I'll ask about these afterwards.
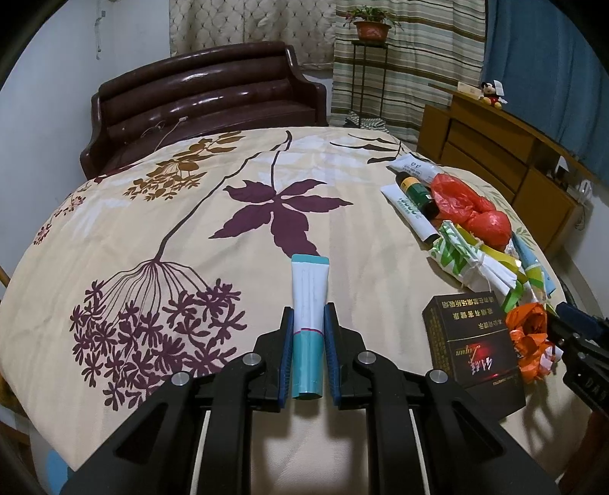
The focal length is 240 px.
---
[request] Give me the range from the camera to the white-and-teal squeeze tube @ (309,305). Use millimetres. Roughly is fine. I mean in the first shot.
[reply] 120
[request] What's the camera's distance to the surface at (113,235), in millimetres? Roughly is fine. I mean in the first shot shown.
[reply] 196
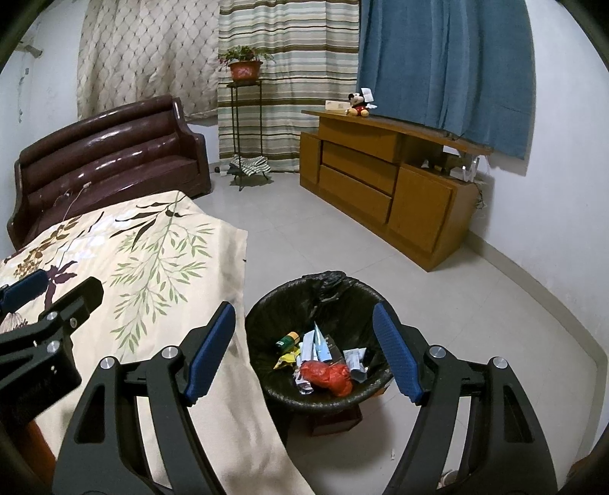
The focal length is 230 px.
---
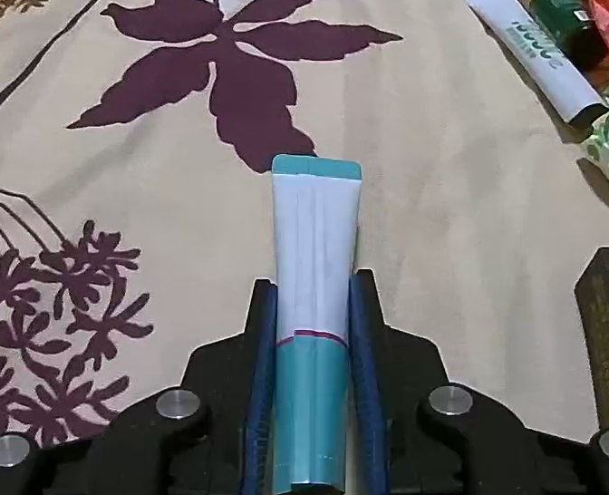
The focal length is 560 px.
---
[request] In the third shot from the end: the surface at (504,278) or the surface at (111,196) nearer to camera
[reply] surface at (504,278)
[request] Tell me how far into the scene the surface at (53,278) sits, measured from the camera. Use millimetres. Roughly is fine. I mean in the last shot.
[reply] 153
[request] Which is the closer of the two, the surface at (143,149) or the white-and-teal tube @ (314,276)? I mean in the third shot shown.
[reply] white-and-teal tube @ (314,276)
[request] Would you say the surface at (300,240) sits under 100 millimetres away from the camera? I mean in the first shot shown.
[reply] no
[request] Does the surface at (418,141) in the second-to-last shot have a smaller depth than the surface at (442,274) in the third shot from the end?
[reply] no
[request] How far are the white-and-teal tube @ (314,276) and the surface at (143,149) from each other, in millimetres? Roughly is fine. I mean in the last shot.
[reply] 91
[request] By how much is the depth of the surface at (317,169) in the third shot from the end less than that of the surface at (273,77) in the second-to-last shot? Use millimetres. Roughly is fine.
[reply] 1519
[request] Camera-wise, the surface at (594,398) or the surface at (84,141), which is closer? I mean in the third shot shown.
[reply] surface at (594,398)
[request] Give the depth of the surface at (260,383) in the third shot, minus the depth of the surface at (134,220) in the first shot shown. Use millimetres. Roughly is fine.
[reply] -120
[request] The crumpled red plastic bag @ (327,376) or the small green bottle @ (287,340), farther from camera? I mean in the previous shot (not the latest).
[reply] small green bottle
